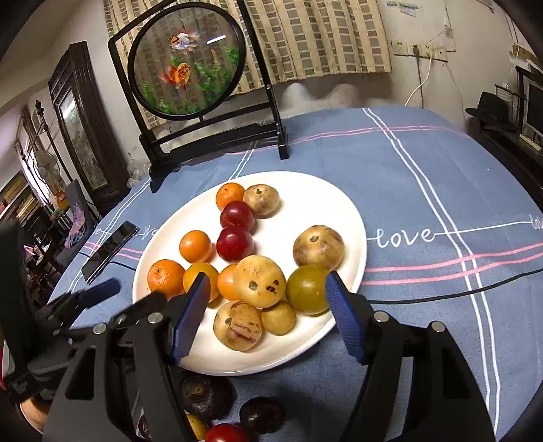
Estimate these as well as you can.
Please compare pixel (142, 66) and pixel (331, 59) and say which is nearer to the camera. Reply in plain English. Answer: Pixel (142, 66) and pixel (331, 59) differ in depth, and the closer of them is pixel (142, 66).
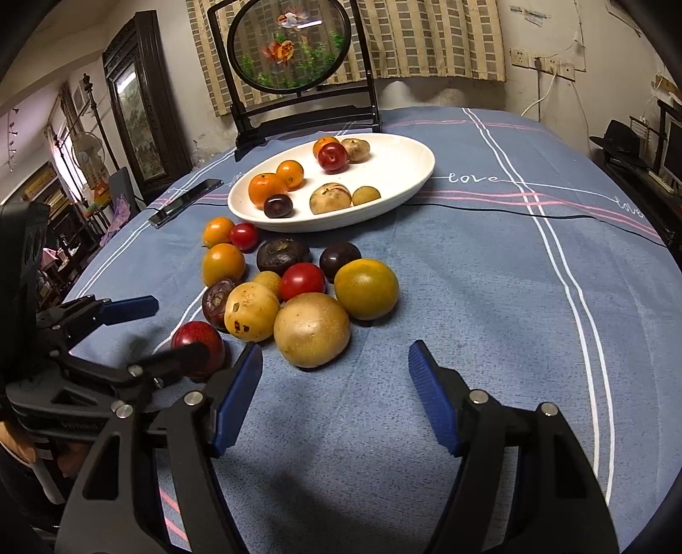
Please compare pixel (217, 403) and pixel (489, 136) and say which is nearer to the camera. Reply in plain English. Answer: Pixel (217, 403) and pixel (489, 136) differ in depth, and the closer of them is pixel (217, 403).
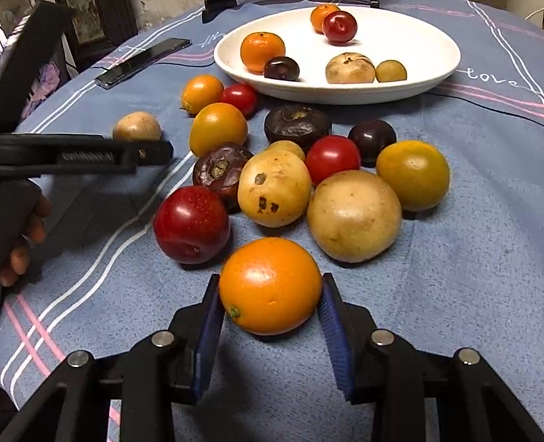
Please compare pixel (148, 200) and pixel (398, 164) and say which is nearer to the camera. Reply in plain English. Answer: Pixel (148, 200) and pixel (398, 164) differ in depth, and the closer of them is pixel (398, 164).
